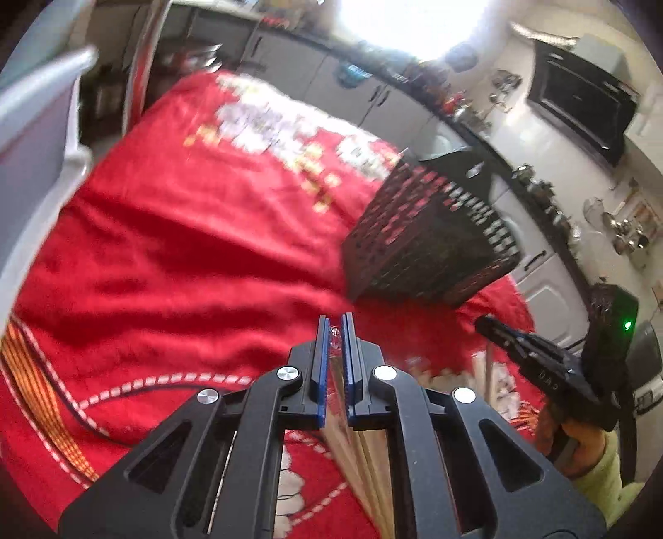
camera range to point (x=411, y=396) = 2.5 inches
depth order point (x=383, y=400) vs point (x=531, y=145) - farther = point (x=531, y=145)
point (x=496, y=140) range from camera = 59.1 inches
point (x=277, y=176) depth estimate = 11.4 inches
